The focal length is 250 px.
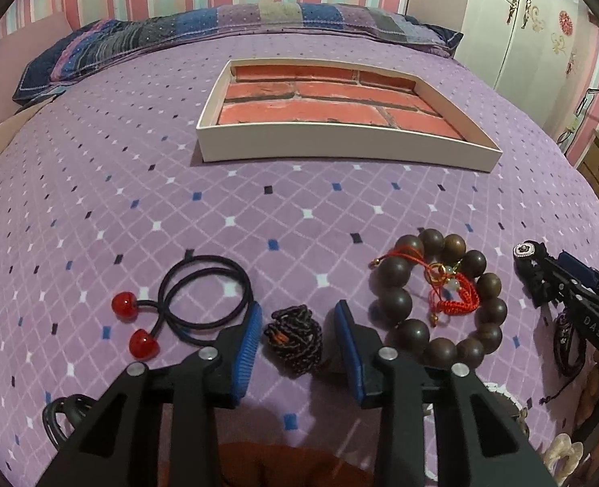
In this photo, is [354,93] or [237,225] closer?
[237,225]

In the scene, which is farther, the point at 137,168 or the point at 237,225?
the point at 137,168

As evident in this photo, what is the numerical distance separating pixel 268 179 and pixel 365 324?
5.00 inches

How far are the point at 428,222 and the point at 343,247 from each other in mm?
76

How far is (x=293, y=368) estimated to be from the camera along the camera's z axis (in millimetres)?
105

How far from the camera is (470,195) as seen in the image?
7.97 inches

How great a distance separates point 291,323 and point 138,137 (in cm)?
27.2

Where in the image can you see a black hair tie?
[199,296]

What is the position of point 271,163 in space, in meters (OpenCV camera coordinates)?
(-0.023, -0.067, 0.200)

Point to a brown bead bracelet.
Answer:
(441, 296)

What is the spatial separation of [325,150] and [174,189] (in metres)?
0.129

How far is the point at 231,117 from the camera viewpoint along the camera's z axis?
0.804 ft

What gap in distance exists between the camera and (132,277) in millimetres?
129

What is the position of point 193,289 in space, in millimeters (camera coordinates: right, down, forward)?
(-60, 26, 129)

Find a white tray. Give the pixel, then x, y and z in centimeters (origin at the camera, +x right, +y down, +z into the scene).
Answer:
[349, 144], at (4.3, -8.5, 19.8)

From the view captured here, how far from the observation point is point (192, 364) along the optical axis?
0.067m

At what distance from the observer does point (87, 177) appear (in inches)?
7.34

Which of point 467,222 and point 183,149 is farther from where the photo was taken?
point 183,149

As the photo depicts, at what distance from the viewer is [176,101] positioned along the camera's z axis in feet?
0.914

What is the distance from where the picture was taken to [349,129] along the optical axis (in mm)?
186
